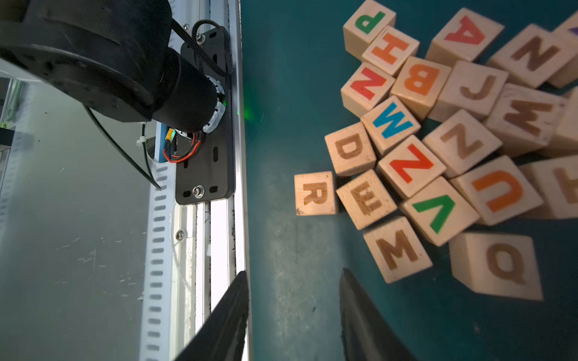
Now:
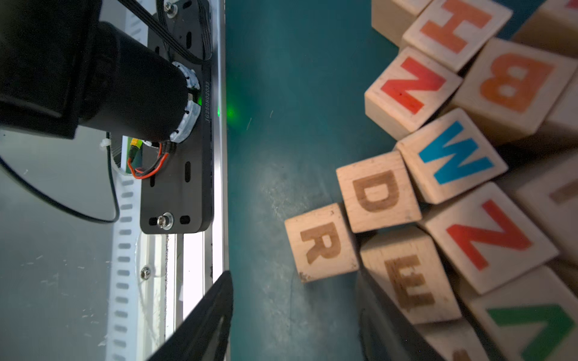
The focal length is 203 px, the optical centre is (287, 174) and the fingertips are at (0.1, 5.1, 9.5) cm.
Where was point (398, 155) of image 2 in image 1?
[361, 124]
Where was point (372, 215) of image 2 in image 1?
[347, 161]
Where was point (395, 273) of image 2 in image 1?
[357, 196]
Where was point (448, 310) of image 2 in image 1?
[391, 207]
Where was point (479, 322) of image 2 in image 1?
[409, 213]
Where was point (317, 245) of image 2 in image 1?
[312, 194]
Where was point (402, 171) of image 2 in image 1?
[364, 133]
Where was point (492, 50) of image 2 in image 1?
[409, 63]
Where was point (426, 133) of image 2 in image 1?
[377, 110]
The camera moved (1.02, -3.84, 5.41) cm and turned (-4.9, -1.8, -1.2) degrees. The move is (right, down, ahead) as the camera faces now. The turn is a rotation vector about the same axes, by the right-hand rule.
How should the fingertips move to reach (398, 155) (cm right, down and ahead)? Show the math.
Match in image 1: (361, 124)
Lens distortion: small, but non-square pixels can throw off triangulation
Depth by eye ≈ 9.2 cm
Right of the camera = (x - centre x) * depth / focal length = (398 - 287) * 9.2 / 203 = 5.0 cm
Down from the camera = (y - centre y) * depth / focal length = (155 - 174) * 9.2 / 203 = -0.9 cm
From the fingertips = (right, down, depth) - fingertips = (5.0, -0.9, 9.2) - (0.1, 5.1, 9.5) = (4.9, -6.0, -0.3) cm
Between the fingers? no
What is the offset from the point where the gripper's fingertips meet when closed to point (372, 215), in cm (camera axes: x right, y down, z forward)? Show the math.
Match in image 1: (347, 161)
Lens distortion: small
Corrected for the turn = (347, 161) rotated by (4.9, 1.8, 1.2) degrees = (355, 145)
Parallax in y = 145 - 215 = -70 px
Pixels from centre = 145 - 174 = -29 px
Depth = (focal length * move down - pixels from centre * move ahead) / parallax = (203 * (-3.84) - (-29) * 5.41) / (-70) = (-779.52 - (-156.89)) / (-70) = -622.63 / (-70) = 8.9 cm
Right of the camera = (x - centre x) * depth / focal length = (372 - 287) * 8.9 / 203 = 3.7 cm
Down from the camera = (y - centre y) * depth / focal length = (215 - 174) * 8.9 / 203 = 1.8 cm
From the fingertips = (right, down, depth) - fingertips = (3.7, 1.8, 8.9) - (0.1, 5.1, 9.5) = (3.6, -3.3, -0.6) cm
Between the fingers? no
